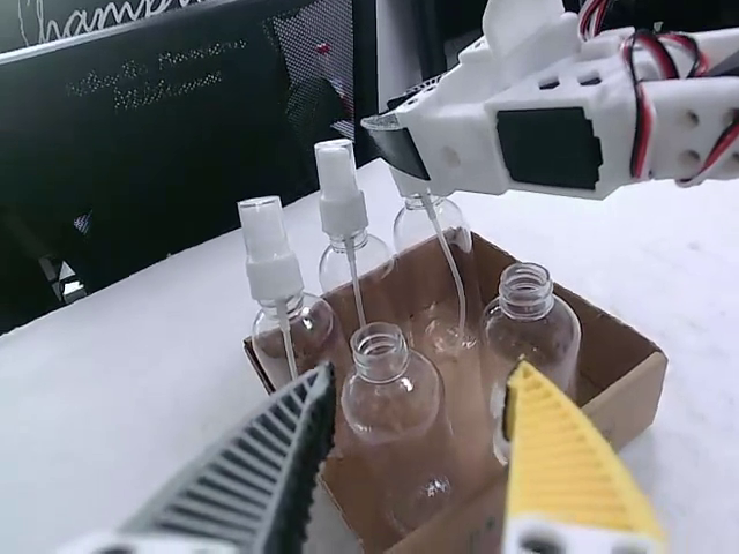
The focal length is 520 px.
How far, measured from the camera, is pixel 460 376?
0.307 meters

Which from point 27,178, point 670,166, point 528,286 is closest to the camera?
point 670,166

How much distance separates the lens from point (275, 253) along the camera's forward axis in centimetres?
21.3

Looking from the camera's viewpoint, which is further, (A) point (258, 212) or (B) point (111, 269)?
(B) point (111, 269)

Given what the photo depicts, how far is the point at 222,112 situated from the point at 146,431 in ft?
1.199

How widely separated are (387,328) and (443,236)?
3.82 inches

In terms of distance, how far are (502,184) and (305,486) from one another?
4.62 inches

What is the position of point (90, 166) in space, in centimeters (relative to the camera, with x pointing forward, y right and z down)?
(53.4, -28.6, -11.4)

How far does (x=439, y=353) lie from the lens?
1.057 feet

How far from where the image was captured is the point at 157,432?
12.72 inches

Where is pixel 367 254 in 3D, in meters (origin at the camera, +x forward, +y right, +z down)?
(0.260, -0.002, -0.012)

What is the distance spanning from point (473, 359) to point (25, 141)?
1.506 feet

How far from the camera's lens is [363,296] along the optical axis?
266mm

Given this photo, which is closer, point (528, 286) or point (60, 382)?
point (528, 286)

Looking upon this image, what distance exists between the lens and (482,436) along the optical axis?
0.895 feet

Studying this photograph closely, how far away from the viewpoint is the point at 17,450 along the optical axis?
33.3 centimetres

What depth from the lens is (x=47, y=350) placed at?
40.8 cm

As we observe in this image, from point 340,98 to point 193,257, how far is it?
11.68 inches

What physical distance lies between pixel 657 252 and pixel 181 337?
1.149 ft

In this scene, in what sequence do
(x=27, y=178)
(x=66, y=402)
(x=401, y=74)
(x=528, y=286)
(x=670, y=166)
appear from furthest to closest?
(x=401, y=74) > (x=27, y=178) > (x=66, y=402) > (x=528, y=286) > (x=670, y=166)

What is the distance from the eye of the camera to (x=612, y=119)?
0.439ft

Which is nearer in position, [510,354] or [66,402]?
[510,354]

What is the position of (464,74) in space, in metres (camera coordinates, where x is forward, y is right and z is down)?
(0.176, 0.032, -0.069)
